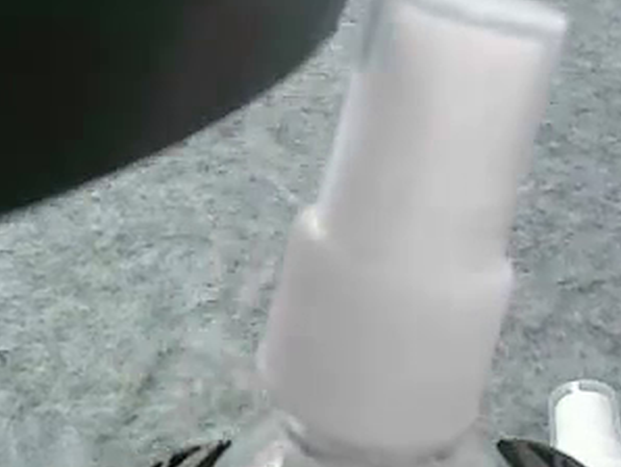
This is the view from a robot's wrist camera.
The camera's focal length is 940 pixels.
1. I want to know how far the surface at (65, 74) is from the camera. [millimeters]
105 millimeters.
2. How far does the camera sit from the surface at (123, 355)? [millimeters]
267 millimeters.
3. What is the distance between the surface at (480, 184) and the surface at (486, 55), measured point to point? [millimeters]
12 millimeters.
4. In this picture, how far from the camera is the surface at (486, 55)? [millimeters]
82 millimeters.
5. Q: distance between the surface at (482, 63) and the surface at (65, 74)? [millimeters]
47 millimeters.
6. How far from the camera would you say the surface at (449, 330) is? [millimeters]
89 millimeters.
